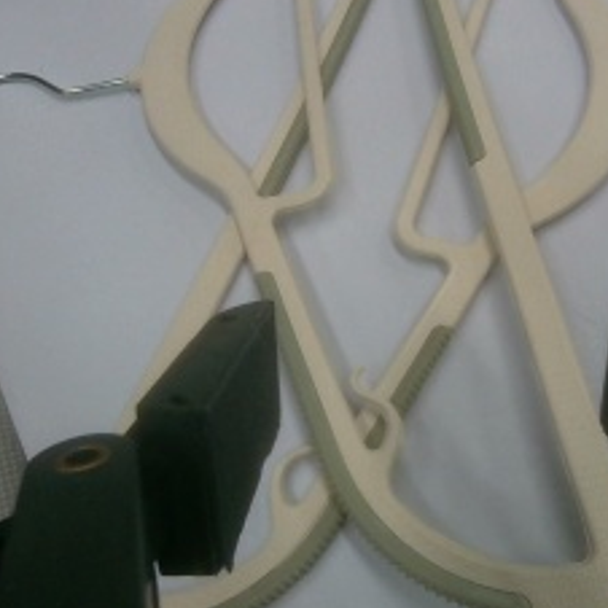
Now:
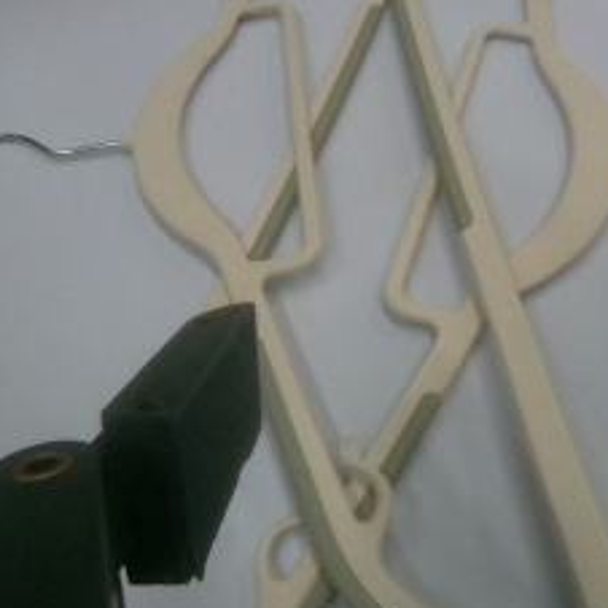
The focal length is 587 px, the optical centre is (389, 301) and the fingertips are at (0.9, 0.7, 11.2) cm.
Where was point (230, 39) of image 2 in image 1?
out of view
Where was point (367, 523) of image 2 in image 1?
[377, 451]
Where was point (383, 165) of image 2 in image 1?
[394, 98]
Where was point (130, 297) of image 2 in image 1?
[142, 235]
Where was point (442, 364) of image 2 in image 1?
[453, 298]
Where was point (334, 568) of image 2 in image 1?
[345, 494]
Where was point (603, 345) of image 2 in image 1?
out of view
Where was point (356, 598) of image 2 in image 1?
[366, 521]
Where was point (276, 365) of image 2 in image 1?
[287, 299]
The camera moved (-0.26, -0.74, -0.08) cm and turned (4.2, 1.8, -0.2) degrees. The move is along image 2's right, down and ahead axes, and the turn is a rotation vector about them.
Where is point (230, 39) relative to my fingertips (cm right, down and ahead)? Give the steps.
Match in image 1: out of view, so can't triangulate
Depth ≈ 26.6 cm
Right of the camera ≈ -7.3 cm
Down from the camera ≈ -12.0 cm
Offset = (right, down, depth) - fingertips = (-7.3, -12.0, 26.6) - (0.9, 0.7, 11.2) = (-8.2, -12.7, 15.4) cm
Is that point where the fingertips would close? no
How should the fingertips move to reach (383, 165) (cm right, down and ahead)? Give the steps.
Match in image 1: (394, 98)
Lens distortion: small
Without the rotation = (394, 98) rotated by (-4.2, -1.8, 0.2) degrees = (376, 145)
Shift in y = 145 - 165 = -20 px
Pixels from centre = 145 - 301 = -156 px
Depth = (focal length · move down - pixels from centre · move ahead) / shift = (587 · (-0.74) - (-156) · (-0.08)) / (-20) = (-434.38 - 12.48) / (-20) = -446.86 / (-20) = 22.3 cm
Right of the camera = (x - centre x) · depth / focal length = (383 - 389) · 22.3 / 587 = -0.2 cm
Down from the camera = (y - centre y) · depth / focal length = (165 - 301) · 22.3 / 587 = -5.2 cm
Offset = (right, down, depth) - fingertips = (-0.2, -5.2, 22.3) - (0.9, 0.7, 11.2) = (-1.1, -5.9, 11.1) cm
Is that point where the fingertips would close? no
